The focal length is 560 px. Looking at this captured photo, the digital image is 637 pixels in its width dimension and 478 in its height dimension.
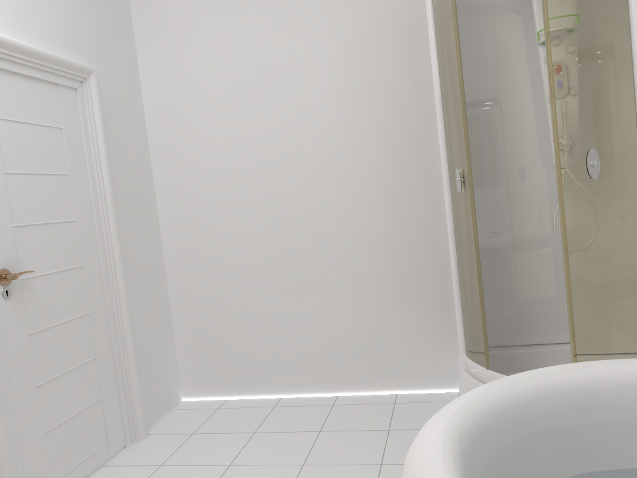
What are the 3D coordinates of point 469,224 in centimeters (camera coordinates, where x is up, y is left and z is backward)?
(6, -64, -239)

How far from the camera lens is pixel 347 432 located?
104 inches

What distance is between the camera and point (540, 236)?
282 cm

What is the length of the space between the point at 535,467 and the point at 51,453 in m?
1.92

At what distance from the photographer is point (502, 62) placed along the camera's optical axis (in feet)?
9.15

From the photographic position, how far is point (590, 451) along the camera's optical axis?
1.24 m

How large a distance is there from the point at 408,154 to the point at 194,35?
1.38 meters

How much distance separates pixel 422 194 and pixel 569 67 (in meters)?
1.12

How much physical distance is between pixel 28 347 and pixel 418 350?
6.20 feet

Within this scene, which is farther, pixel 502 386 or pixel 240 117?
pixel 240 117

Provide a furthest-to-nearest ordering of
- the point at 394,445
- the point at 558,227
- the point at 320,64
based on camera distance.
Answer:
the point at 320,64, the point at 558,227, the point at 394,445

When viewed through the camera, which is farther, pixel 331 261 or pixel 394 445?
pixel 331 261

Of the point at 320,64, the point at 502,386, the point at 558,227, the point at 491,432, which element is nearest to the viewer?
the point at 491,432

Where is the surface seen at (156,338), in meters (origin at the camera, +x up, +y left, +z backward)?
(-0.56, 0.91, -3.14)

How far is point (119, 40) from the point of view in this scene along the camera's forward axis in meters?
3.07

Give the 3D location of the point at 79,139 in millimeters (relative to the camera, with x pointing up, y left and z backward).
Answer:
(467, 1124, -2634)

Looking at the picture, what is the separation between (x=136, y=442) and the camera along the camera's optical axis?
2.81 m

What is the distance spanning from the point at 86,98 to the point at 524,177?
2186 millimetres

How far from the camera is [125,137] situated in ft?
9.95

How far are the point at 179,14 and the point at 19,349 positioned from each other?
6.56 ft

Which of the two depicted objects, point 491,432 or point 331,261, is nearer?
point 491,432

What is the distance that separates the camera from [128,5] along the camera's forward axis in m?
3.19

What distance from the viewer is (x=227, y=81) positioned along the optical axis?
10.3 ft
